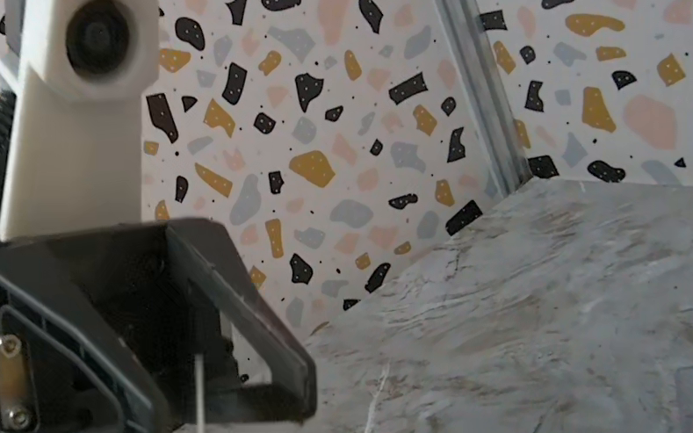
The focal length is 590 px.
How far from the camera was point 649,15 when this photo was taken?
0.696 metres

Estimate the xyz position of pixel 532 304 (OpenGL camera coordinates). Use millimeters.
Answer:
(172, -84, -628)

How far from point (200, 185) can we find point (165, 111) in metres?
0.096

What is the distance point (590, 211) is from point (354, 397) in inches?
13.10

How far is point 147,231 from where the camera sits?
18.7 centimetres

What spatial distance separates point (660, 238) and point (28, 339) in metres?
0.619

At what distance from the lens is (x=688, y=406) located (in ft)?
1.478

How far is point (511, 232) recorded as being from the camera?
2.554ft

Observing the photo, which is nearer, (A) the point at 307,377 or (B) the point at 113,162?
(A) the point at 307,377

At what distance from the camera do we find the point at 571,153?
848 millimetres

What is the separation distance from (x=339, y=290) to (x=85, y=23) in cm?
70.1

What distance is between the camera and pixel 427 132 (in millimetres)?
885

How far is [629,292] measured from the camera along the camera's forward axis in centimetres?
58.9

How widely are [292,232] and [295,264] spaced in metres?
0.042

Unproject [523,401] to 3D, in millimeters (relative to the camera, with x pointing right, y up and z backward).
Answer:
(138, -143, -511)

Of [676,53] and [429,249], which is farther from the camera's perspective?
[429,249]

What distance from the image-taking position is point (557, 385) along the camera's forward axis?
1.686 ft

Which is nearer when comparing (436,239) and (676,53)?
(676,53)

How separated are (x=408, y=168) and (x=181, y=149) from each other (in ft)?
1.039

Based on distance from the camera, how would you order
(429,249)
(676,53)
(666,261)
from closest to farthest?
(666,261) → (676,53) → (429,249)

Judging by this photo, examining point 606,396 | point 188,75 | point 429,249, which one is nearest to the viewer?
point 606,396

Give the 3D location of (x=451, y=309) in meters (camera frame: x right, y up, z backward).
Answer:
(0.108, -0.098, -0.682)

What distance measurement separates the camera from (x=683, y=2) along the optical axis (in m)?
0.665
